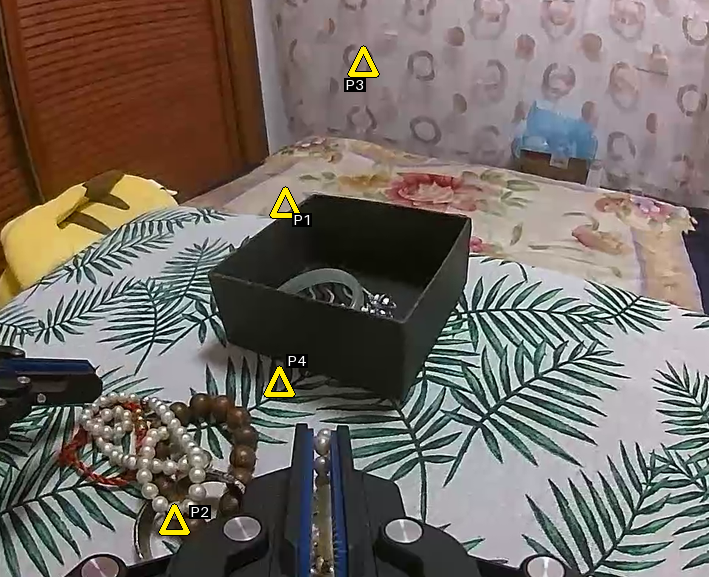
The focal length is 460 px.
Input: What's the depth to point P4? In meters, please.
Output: 0.263 meters
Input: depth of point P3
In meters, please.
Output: 2.011 meters
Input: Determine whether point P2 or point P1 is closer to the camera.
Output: point P2
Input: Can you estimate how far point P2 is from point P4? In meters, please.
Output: 0.108 meters
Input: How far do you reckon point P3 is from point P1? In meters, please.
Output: 1.252 meters
